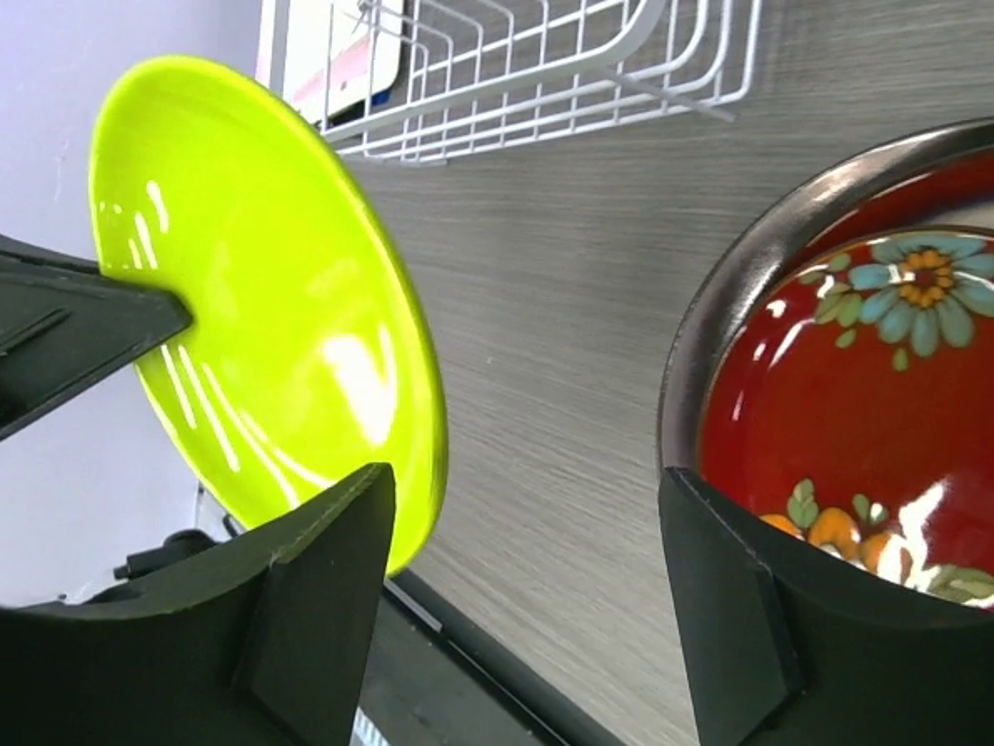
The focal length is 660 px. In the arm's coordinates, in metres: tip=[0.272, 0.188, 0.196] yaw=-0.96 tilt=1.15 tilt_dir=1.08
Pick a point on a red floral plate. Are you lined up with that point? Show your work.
Red floral plate: at (888, 416)
Going straight down, the gripper lands at: (802, 468)
Error right in the image ≈ 0.033 m
Error up in the image ≈ 0.019 m
Image right, in the arm's axes = (cos(yaw), sin(yaw)) = (cos(-0.96), sin(-0.96)) = (0.574, -0.819)
Image up, in the arm's axes = (-sin(yaw), cos(yaw)) = (0.819, 0.574)
Move = error right × image right + error up × image up = 0.033 × (0.574, -0.819) + 0.019 × (0.819, 0.574) = (0.035, -0.016) m
New position = tip + move = (0.272, 0.188) + (0.035, -0.016) = (0.307, 0.172) m
Distance to move = √(0.035² + (-0.016)²) = 0.038 m
Lined up (within 0.02 m)? 0.038 ≥ 0.02, so no
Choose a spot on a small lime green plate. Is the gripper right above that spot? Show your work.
Small lime green plate: at (302, 379)
Going straight down, the gripper lands at: (802, 468)
Error right in the image ≈ -0.088 m
Error up in the image ≈ 0.028 m
Image right, in the arm's axes = (cos(yaw), sin(yaw)) = (cos(-0.96), sin(-0.96)) = (0.574, -0.819)
Image up, in the arm's axes = (-sin(yaw), cos(yaw)) = (0.819, 0.574)
Move = error right × image right + error up × image up = -0.088 × (0.574, -0.819) + 0.028 × (0.819, 0.574) = (-0.028, 0.088) m
New position = tip + move = (0.272, 0.188) + (-0.028, 0.088) = (0.244, 0.276) m
Distance to move = √((-0.028)² + 0.088²) = 0.092 m
Lined up (within 0.02 m)? 0.092 ≥ 0.02, so no
